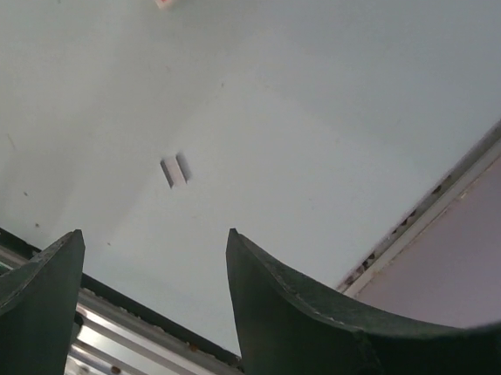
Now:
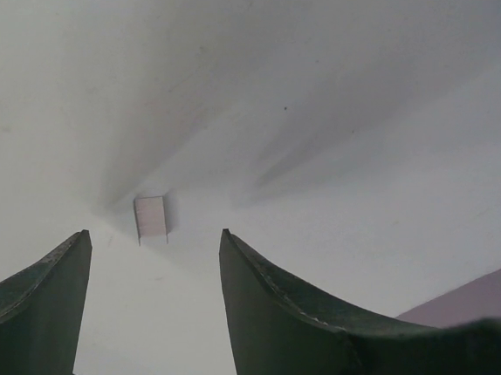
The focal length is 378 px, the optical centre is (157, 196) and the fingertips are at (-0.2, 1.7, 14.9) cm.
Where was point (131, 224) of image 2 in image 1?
[164, 179]
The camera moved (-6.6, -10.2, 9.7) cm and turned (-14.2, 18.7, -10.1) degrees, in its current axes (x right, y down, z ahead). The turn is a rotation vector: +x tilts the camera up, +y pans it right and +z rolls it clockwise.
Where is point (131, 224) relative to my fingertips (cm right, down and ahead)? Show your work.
Same point in image 1: (164, 179)
Lens distortion: small
With the camera's turn undone = (164, 179) rotated by (14.2, -18.7, 10.1) degrees = (46, 68)
Disparity in y = 68 − 224 = -156 px
Pixels from centre = 68 − 196 = -128 px
Depth = (focal length × move down − pixels from centre × move ahead) ÷ disparity = (378 × (-10.2) − (-128) × 9.7) ÷ (-156) = (-3855.6 − (-1241.6)) ÷ (-156) = -2614 ÷ (-156) = 16.8 cm
Right of the camera = (x − centre x) × depth ÷ focal length = (131 − 157) × 16.8 ÷ 378 = -1.2 cm
Down from the camera = (y − centre y) × depth ÷ focal length = (224 − 196) × 16.8 ÷ 378 = 1.2 cm
Offset = (right, down, depth) − fingertips = (-1.2, 1.2, 16.8) − (-0.2, 1.7, 14.9) = (-1.0, -0.5, 1.9) cm
Would the fingertips close on that exact spot? maybe
